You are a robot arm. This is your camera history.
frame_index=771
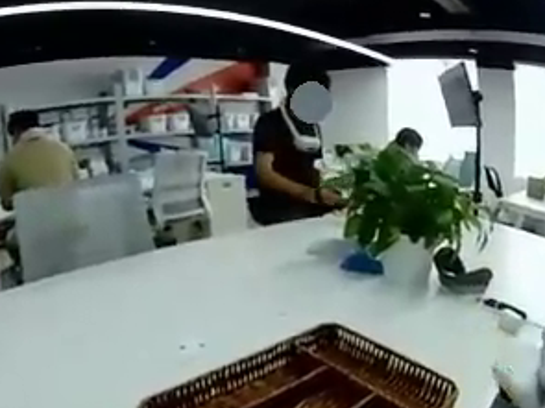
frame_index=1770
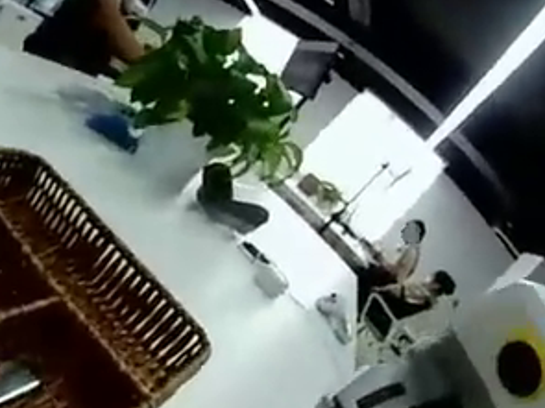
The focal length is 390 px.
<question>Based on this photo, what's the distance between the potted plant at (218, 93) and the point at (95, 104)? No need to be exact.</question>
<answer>Roughly 42 centimeters</answer>
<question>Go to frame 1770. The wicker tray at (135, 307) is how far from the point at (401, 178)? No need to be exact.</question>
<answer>Roughly 448 centimeters</answer>
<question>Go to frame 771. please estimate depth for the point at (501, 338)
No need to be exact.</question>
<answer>Roughly 65 centimeters</answer>
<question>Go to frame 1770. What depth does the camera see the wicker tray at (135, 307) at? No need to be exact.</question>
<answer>Roughly 29 centimeters</answer>
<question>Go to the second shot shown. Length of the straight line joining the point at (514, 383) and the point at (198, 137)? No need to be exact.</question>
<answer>Roughly 63 centimeters</answer>
